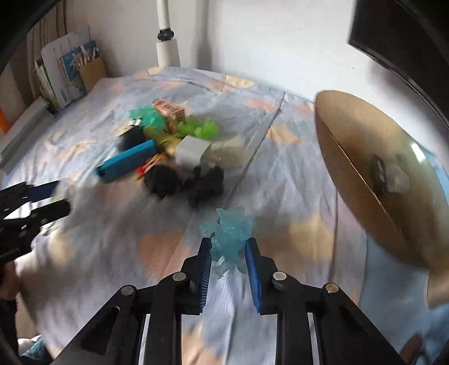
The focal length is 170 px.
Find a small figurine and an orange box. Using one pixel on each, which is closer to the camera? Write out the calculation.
Small figurine: at (233, 230), depth ≈ 11.9 cm
Orange box: at (175, 114), depth ≈ 17.8 cm
Comparison: 11.9 < 17.8
Closer: small figurine
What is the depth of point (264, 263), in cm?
8.8
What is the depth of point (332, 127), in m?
0.193
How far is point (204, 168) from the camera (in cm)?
16.4
